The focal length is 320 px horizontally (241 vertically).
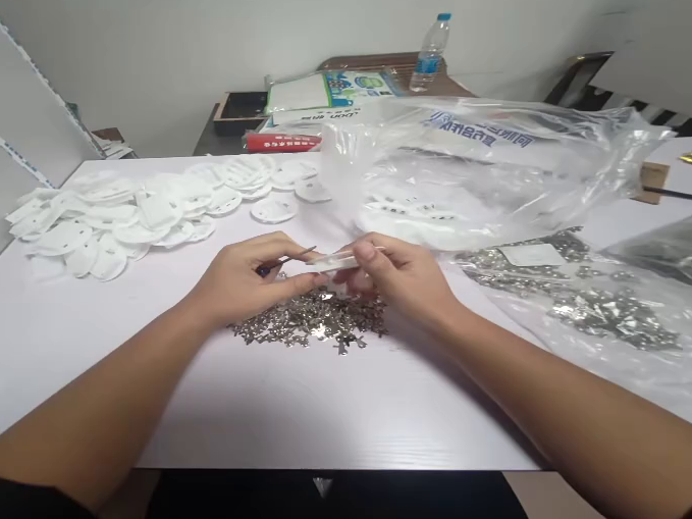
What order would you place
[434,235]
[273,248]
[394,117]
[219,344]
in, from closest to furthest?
[273,248]
[219,344]
[434,235]
[394,117]

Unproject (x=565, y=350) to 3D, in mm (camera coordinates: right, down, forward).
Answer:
(198, 112, 362)

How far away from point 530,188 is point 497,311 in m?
0.23

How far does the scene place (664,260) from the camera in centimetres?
43.5

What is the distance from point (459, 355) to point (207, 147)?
87.1cm

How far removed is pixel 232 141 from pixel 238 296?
79.6 cm

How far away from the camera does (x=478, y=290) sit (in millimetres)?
399

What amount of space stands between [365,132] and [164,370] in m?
0.33

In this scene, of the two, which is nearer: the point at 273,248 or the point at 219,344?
the point at 273,248

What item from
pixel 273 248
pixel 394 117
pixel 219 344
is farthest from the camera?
pixel 394 117

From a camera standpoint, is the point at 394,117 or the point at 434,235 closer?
the point at 434,235

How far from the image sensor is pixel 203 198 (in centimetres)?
40.9

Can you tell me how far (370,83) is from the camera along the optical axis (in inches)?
38.03

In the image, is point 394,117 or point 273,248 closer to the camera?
point 273,248

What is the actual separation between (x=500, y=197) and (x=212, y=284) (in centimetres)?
43.1

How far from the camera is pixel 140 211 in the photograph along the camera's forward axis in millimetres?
379

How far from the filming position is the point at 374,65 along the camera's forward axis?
1.05 metres

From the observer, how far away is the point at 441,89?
1039 millimetres

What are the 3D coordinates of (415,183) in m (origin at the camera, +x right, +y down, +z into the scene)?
(0.101, -0.159, 0.521)

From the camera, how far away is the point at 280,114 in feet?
2.65

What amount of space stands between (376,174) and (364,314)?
0.31 metres

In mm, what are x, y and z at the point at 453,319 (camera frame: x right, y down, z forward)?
(79, 61, 277)

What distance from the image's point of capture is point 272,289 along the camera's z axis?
0.26 m
